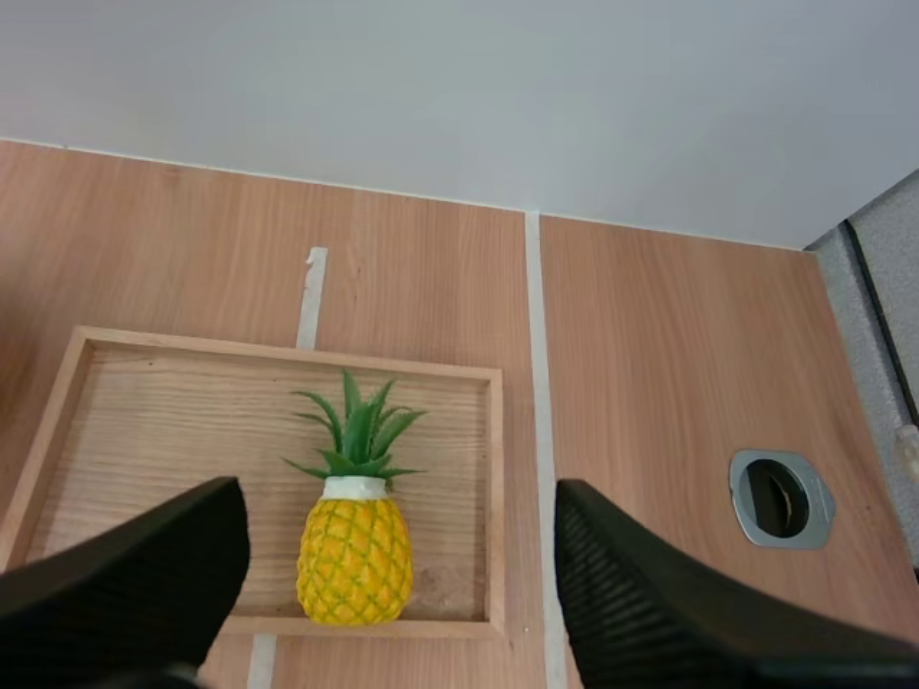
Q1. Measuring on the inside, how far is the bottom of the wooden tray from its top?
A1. 1.5 cm

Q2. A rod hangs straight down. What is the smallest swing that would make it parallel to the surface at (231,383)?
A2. 89 degrees

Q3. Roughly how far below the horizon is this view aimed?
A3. 63 degrees

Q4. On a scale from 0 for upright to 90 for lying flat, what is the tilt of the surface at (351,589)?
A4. 77 degrees

